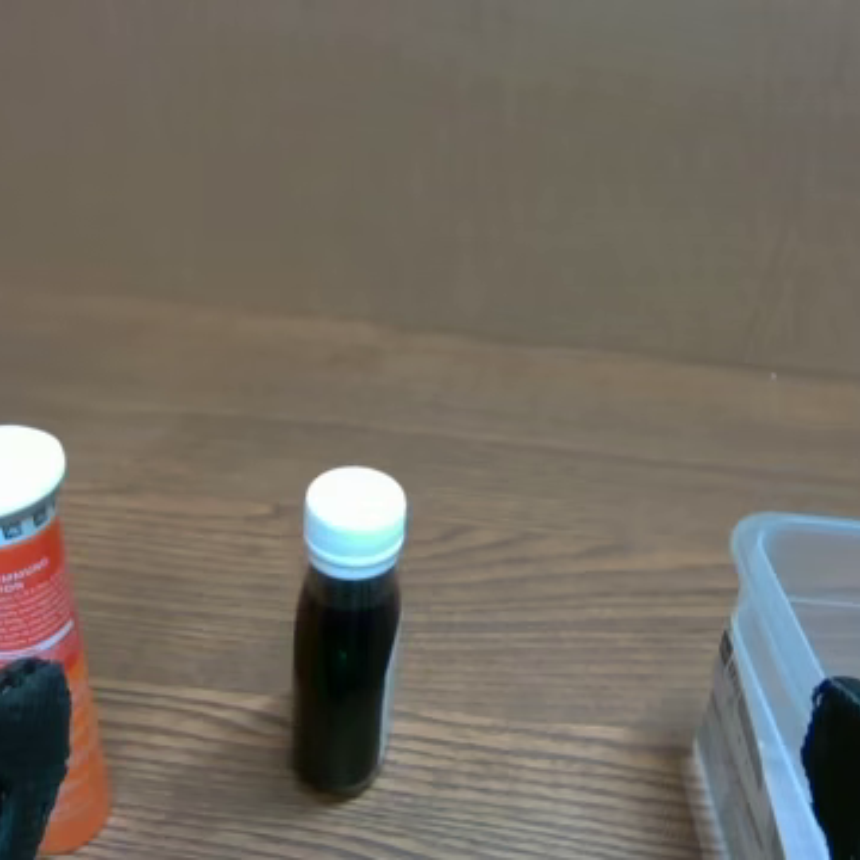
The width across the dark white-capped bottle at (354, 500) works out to 30mm.
